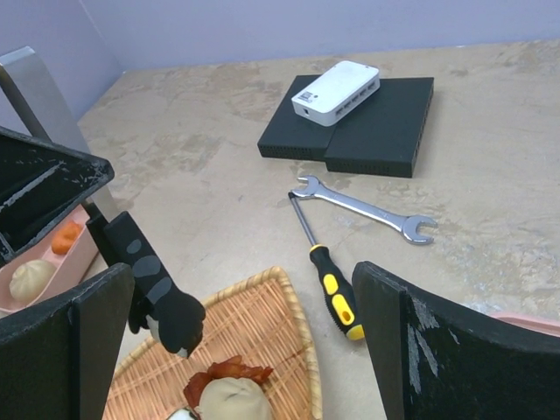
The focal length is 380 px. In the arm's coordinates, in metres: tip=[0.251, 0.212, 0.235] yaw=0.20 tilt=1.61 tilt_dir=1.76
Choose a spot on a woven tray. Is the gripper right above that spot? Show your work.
Woven tray: pixel (281, 324)
Going straight down, the gripper lands: below the picture
Error right in the picture: about -0.032 m
Error up in the picture: about 0.088 m
Picture right, in the arm's axes = (cos(yaw), sin(yaw)) = (cos(0.20), sin(0.20)) = (0.980, 0.199)
Picture up, in the arm's axes = (-sin(yaw), cos(yaw)) = (-0.199, 0.980)
Move = error right * picture right + error up * picture up = -0.032 * (0.980, 0.199) + 0.088 * (-0.199, 0.980) = (-0.049, 0.080) m
Goal = tip + move = (0.251, 0.212) + (-0.049, 0.080) = (0.202, 0.292) m
Distance to move = sqrt((-0.049)^2 + 0.080^2) = 0.094 m
Lined up (within 0.02 m)? 0.094 >= 0.02, so no
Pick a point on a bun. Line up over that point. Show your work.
Bun: pixel (31, 278)
Going straight down, the gripper lands: below the picture
Error right in the picture: about -0.339 m
Error up in the picture: about 0.194 m
Picture right, in the arm's axes = (cos(yaw), sin(yaw)) = (cos(0.20), sin(0.20)) = (0.980, 0.199)
Picture up, in the arm's axes = (-sin(yaw), cos(yaw)) = (-0.199, 0.980)
Move = error right * picture right + error up * picture up = -0.339 * (0.980, 0.199) + 0.194 * (-0.199, 0.980) = (-0.371, 0.123) m
Goal = tip + move = (0.251, 0.212) + (-0.371, 0.123) = (-0.120, 0.335) m
Distance to move = sqrt((-0.371)^2 + 0.123^2) = 0.391 m
Lined up to begin with (within 0.02 m)? 0.391 >= 0.02, so no
